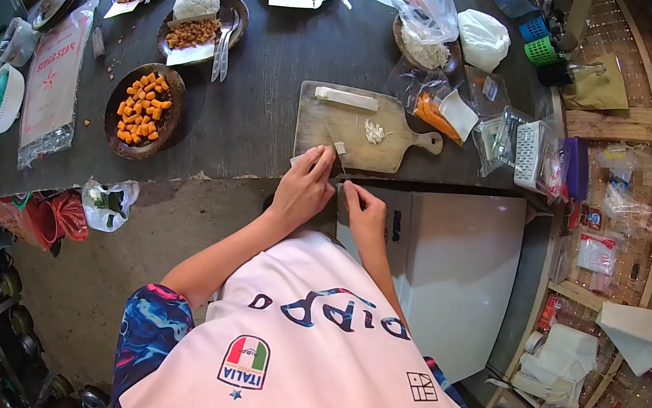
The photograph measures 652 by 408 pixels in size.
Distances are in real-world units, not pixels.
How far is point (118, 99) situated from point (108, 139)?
0.276ft

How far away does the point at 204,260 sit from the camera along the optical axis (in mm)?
379

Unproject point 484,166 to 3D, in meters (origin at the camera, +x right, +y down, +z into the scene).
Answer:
(0.412, -0.102, 0.566)

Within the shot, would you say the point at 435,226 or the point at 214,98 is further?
the point at 435,226

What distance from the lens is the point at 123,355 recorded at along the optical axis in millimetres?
166

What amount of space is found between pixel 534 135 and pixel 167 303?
35.60 inches

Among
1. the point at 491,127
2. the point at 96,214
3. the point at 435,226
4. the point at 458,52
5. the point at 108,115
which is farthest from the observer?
the point at 96,214

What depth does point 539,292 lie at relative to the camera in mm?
713

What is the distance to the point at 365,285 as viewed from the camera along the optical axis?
1.225 feet

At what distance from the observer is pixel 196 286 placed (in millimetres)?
359

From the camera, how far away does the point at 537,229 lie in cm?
75.3

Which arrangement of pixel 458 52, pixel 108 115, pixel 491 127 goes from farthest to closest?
pixel 491 127 > pixel 458 52 > pixel 108 115

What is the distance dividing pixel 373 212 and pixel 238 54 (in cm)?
39.5

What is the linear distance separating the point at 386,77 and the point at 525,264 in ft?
2.99

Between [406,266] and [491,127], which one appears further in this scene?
[406,266]

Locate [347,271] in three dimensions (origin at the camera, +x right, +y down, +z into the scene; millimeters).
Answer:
(34, 105, 391)

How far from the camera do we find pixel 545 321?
0.68 metres

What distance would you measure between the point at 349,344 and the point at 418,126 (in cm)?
45.5

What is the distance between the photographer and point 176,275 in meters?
0.36

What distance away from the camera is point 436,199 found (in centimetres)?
64.8

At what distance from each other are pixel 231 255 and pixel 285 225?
0.349 ft

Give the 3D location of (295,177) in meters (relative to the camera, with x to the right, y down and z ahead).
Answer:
(-0.052, -0.044, 0.426)

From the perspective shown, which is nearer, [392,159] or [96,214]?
[392,159]
